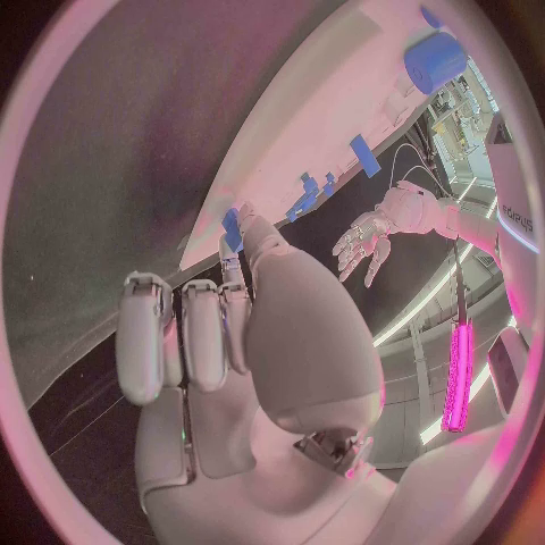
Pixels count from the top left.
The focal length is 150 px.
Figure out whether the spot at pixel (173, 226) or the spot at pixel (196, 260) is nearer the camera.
spot at pixel (173, 226)

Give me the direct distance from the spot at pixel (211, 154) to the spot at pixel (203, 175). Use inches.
0.5

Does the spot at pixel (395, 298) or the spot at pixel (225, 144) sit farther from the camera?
spot at pixel (395, 298)

